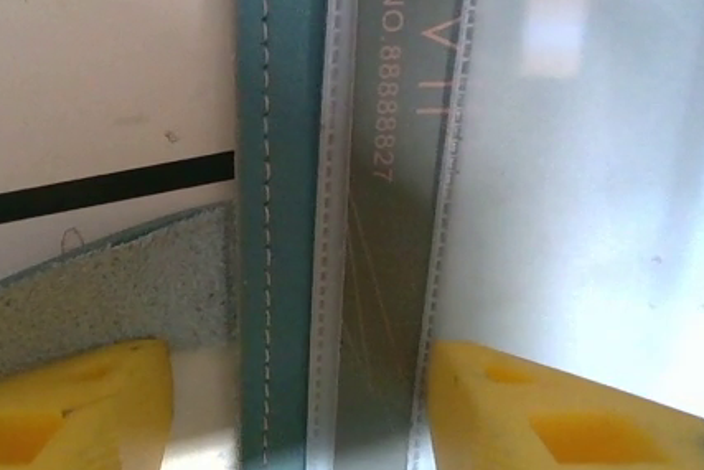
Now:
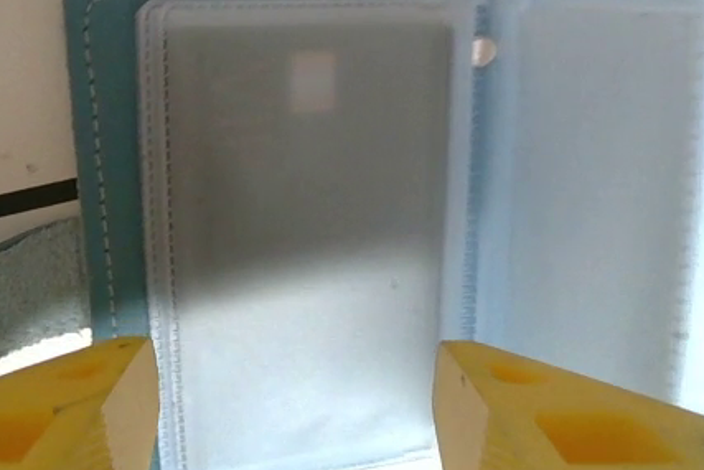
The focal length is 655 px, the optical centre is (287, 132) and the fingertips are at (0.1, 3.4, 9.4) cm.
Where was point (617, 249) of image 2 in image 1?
out of view
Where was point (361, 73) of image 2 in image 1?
[622, 26]
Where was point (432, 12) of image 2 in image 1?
out of view
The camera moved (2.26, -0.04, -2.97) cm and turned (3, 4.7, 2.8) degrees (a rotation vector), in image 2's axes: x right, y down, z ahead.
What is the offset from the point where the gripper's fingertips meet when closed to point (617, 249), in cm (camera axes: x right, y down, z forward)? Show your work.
Same point in image 1: out of view, so can't triangulate
Depth ≈ 13.7 cm
Right of the camera = (x − centre x) × depth / focal length = (617 − 287) × 13.7 / 655 = 6.9 cm
Down from the camera = (y − centre y) × depth / focal length = (249 − 132) × 13.7 / 655 = 2.4 cm
From the fingertips = (right, down, depth) − fingertips = (6.9, 2.4, 13.7) − (0.1, 3.4, 9.4) = (6.8, -1.0, 4.3) cm
If I closed now, would that point be between the fingertips? no
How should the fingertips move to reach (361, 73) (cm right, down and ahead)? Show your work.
Same point in image 1: (622, 26)
Lens distortion: small
Without the rotation = (622, 26) rotated by (-3, -4.7, -2.8) degrees = (550, 50)
Parallax in x = 550 − 361 = 189 px
Pixels from centre = 550 − 287 = 263 px
Depth = (focal length × move right − pixels from centre × move ahead) / parallax = (655 × 2.26 − 263 × (-2.97)) / 189 = (1480.3 − (-781.11)) / 189 = 2261.41 / 189 = 12.0 cm
Right of the camera = (x − centre x) × depth / focal length = (361 − 287) × 12.0 / 655 = 1.4 cm
Down from the camera = (y − centre y) × depth / focal length = (73 − 132) × 12.0 / 655 = -1.1 cm
From the fingertips = (right, down, depth) − fingertips = (1.4, -1.1, 12.0) − (0.1, 3.4, 9.4) = (1.3, -4.5, 2.6) cm
If I closed now, would that point be between the fingertips? no
